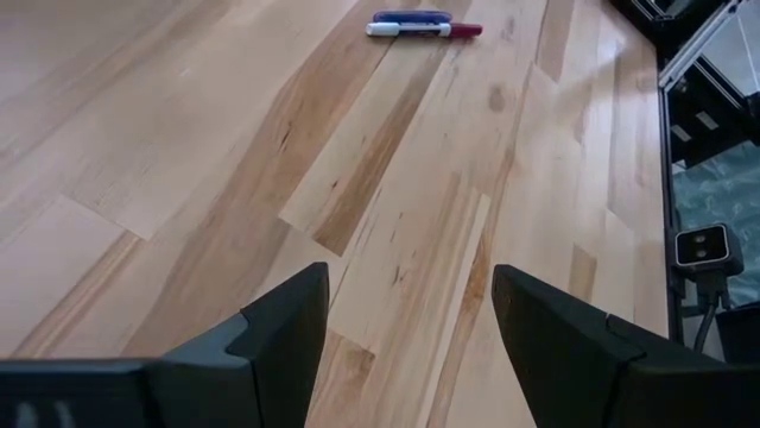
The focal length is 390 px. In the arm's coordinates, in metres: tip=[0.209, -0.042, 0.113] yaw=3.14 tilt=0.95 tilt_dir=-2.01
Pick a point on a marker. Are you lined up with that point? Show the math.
Marker: at (378, 29)
Where the gripper would land if lowered straight down: (288, 344)
Error right in the image ≈ 0.040 m
Error up in the image ≈ 0.248 m
Image right, in the arm's axes = (cos(yaw), sin(yaw)) = (cos(3.14), sin(3.14)) = (-1.000, 0.002)
Image up, in the arm's axes = (-sin(yaw), cos(yaw)) = (-0.002, -1.000)
Move = error right · image right + error up · image up = 0.040 · (-1.000, 0.002) + 0.248 · (-0.002, -1.000) = (-0.040, -0.248) m
Goal = tip + move = (0.209, -0.042) + (-0.040, -0.248) = (0.169, -0.290) m
Length of the move = √((-0.040)² + (-0.248)²) = 0.251 m
Lined up (within 0.02 m)? 0.251 ≥ 0.02, so no
